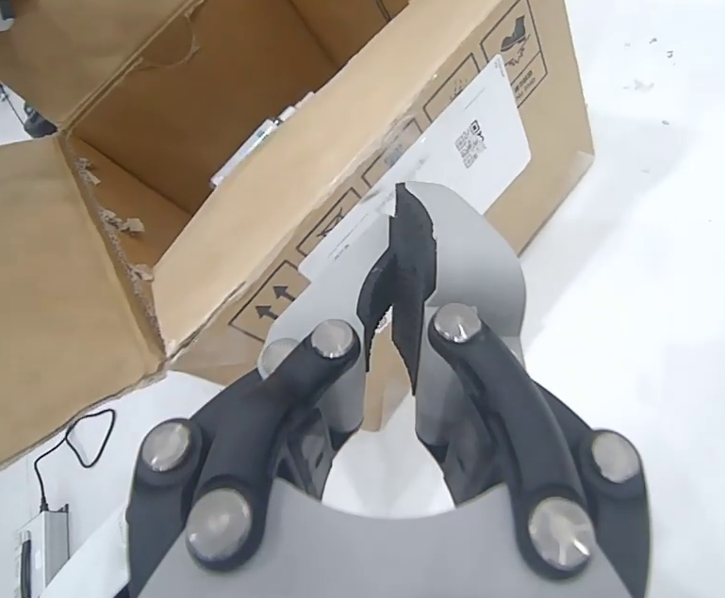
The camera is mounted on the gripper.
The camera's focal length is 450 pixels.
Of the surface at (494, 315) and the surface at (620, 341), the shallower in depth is the surface at (494, 315).
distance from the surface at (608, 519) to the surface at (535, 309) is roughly 219 mm
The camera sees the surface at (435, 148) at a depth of 186 mm.
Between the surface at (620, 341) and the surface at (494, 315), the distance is 189 mm.
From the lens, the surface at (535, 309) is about 274 mm away.
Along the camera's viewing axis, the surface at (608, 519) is 67 mm out.
